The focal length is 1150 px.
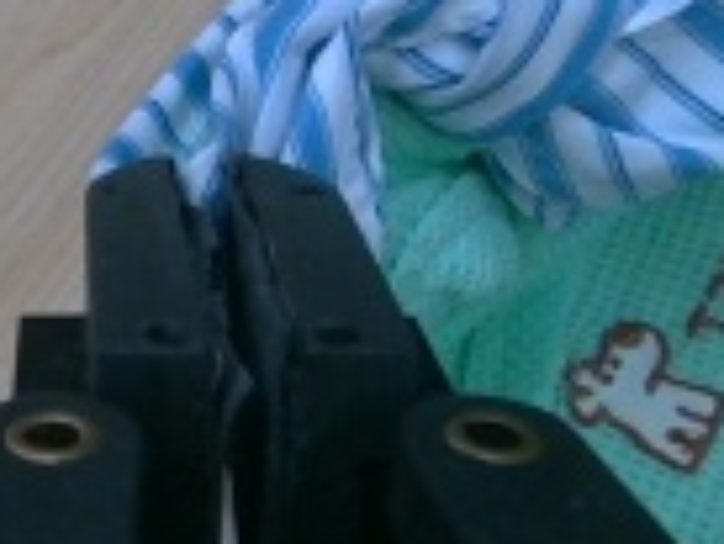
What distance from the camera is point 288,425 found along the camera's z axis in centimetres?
7.8

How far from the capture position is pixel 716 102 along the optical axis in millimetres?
125

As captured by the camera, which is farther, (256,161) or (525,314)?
(525,314)

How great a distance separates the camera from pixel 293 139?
10.0 centimetres

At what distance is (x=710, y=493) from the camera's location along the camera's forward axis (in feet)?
0.661

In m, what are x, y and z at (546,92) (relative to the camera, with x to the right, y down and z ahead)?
(0.017, -0.017, 0.114)

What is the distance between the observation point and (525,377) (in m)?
0.207

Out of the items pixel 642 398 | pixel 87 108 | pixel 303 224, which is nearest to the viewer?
pixel 303 224

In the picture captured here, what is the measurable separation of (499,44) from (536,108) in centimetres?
1.2

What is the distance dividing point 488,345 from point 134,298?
0.433 ft

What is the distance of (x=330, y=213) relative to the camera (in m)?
0.091

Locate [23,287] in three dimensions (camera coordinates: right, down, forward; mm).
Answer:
(-66, 3, 218)

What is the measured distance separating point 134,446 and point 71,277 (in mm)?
154

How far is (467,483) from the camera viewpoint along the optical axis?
69mm

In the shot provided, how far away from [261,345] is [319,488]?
0.039ft

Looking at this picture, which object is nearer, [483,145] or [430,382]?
[430,382]

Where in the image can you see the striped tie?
[520,34]

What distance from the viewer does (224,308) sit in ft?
0.313
